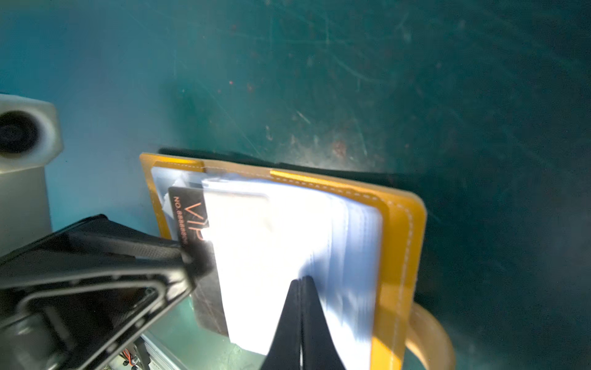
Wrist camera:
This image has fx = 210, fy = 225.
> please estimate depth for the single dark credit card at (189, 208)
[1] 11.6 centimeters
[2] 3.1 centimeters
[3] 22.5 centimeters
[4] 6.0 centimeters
[1]
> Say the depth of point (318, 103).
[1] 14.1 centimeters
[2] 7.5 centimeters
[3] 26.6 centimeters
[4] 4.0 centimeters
[2]
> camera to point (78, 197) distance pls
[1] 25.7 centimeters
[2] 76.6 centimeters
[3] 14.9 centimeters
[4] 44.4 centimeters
[1]
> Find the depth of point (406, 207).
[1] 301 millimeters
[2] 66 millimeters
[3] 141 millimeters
[2]
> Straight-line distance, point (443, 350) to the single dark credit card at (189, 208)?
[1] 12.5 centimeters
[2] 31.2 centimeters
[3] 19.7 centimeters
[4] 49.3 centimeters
[1]
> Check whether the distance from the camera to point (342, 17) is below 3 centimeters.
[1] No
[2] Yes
[1]
